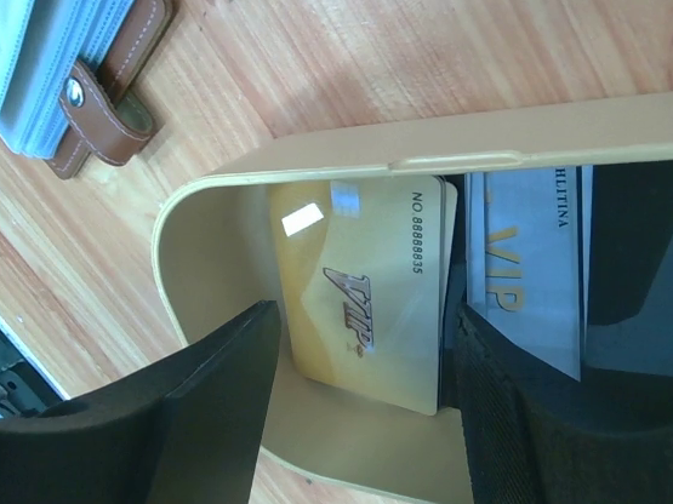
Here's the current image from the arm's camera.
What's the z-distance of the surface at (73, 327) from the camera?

The surface at (73, 327) sits about 29.0 cm away.

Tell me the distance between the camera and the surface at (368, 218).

13.8 cm.

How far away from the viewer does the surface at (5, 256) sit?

28.6 cm from the camera.

